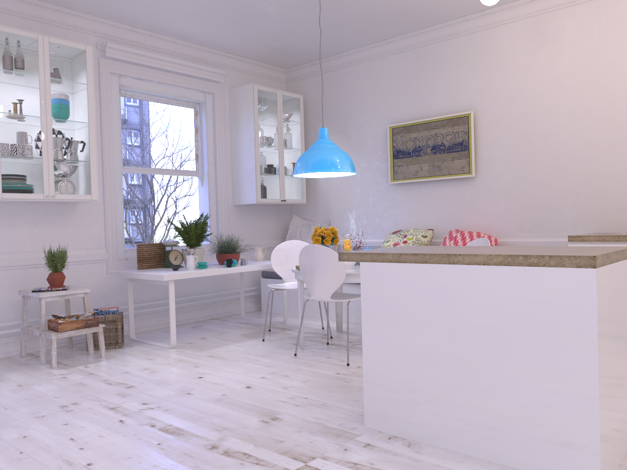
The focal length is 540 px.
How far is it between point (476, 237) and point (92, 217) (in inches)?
138

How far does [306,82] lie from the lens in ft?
21.8

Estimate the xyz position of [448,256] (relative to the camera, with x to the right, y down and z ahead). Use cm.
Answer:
(57, 9, 229)

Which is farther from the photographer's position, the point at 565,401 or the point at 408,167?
the point at 408,167

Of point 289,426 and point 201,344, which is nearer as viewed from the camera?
point 289,426

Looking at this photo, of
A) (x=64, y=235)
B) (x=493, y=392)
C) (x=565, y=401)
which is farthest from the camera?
(x=64, y=235)

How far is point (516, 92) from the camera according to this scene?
4970 millimetres

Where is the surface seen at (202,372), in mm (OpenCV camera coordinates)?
(-753, 936, 3699)

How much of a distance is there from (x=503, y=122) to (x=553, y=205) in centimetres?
90

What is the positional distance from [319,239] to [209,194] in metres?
2.05

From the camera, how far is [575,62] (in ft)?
15.2

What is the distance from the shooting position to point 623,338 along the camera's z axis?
2.21 m

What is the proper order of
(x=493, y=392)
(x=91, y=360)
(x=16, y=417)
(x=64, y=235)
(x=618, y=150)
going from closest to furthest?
(x=493, y=392) → (x=16, y=417) → (x=91, y=360) → (x=618, y=150) → (x=64, y=235)

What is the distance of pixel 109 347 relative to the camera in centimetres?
451

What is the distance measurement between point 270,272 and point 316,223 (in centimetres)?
91

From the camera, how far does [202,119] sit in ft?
19.7

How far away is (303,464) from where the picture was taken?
7.33 ft

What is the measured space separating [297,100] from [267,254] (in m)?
1.89

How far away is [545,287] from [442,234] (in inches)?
138

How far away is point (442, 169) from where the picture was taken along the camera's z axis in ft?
17.8

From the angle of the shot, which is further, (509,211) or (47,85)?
(509,211)

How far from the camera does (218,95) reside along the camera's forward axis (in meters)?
6.05

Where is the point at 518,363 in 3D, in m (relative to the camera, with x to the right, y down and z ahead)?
(0.80, 0.50, 2.11)
